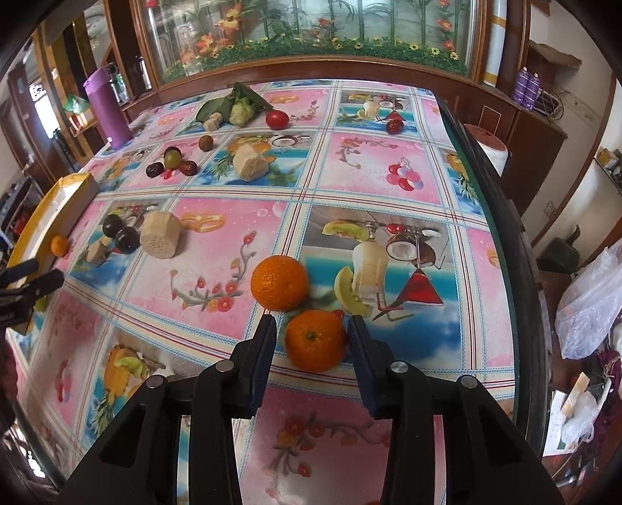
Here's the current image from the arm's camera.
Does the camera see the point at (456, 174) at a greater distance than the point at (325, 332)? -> Yes
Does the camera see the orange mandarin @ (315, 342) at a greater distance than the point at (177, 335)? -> No
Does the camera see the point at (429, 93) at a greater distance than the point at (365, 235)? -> Yes
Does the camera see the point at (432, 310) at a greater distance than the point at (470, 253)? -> No
